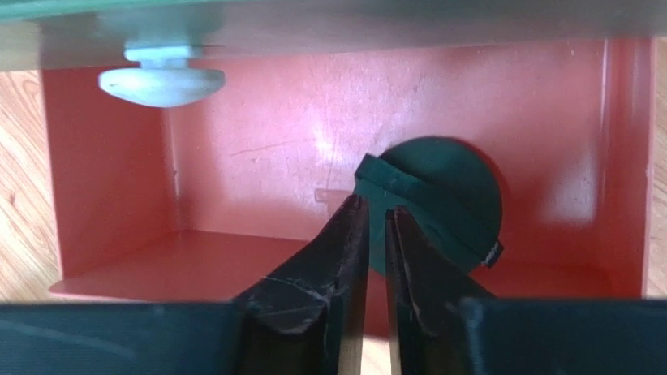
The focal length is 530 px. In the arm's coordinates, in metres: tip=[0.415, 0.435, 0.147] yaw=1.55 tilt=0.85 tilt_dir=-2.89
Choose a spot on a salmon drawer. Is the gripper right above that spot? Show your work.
Salmon drawer: at (108, 179)
Going straight down, the gripper lands at: (432, 180)
Offset right in the picture ≈ -0.128 m
Offset up in the picture ≈ 0.002 m
Picture right, in the arm's axes = (cos(yaw), sin(yaw)) = (cos(1.55), sin(1.55)) = (0.021, 1.000)
Picture up, in the arm's axes = (-sin(yaw), cos(yaw)) = (-1.000, 0.021)
Move = offset right × picture right + offset up × picture up = -0.128 × (0.021, 1.000) + 0.002 × (-1.000, 0.021) = (-0.005, -0.128) m
New position = tip + move = (0.415, 0.435) + (-0.005, -0.128) = (0.410, 0.307) m
Distance to move = √((-0.005)² + (-0.128)²) = 0.128 m
Lined up (within 0.02 m)? 0.128 ≥ 0.02, so no
